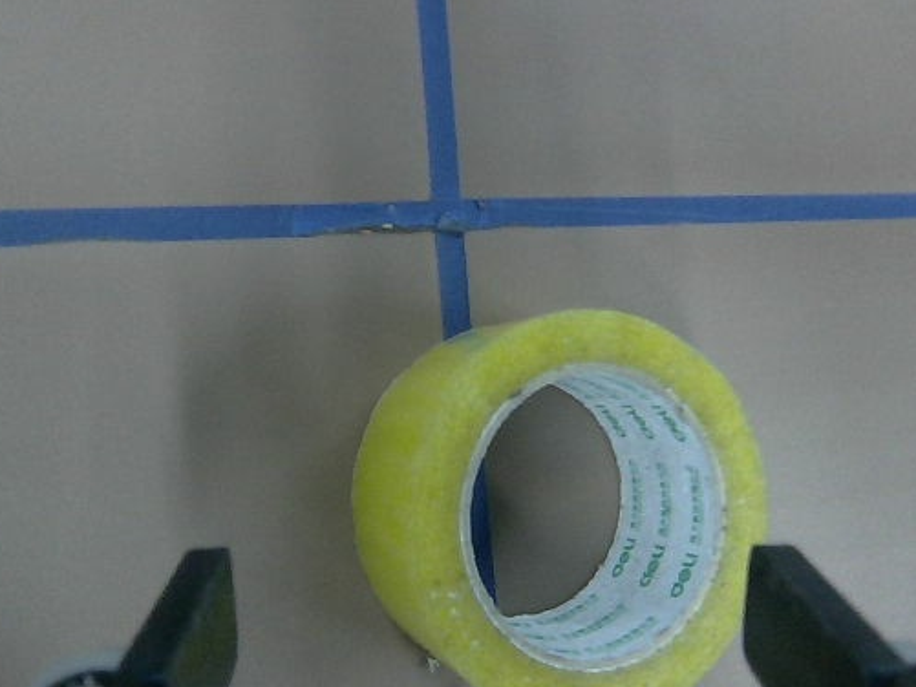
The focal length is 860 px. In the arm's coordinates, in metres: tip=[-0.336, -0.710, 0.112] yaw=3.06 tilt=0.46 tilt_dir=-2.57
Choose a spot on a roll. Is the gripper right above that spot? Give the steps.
Roll: pixel (604, 658)
Spot straight below the gripper: (387, 530)
Offset right in the picture ~ 0.060 m
Offset up in the picture ~ -0.037 m
Picture right, in the arm's axes = (cos(yaw), sin(yaw)) = (cos(3.06), sin(3.06)) = (-0.997, 0.082)
Picture up, in the arm's axes = (-sin(yaw), cos(yaw)) = (-0.082, -0.997)
Move = offset right * picture right + offset up * picture up = 0.060 * (-0.997, 0.082) + (-0.037) * (-0.082, -0.997) = (-0.057, 0.042) m
Target = tip + move = (-0.336, -0.710) + (-0.057, 0.042) = (-0.393, -0.668) m
Distance to move = sqrt((-0.057)**2 + 0.042**2) = 0.071 m
Lined up (within 0.02 m)? 0.071 >= 0.02, so no
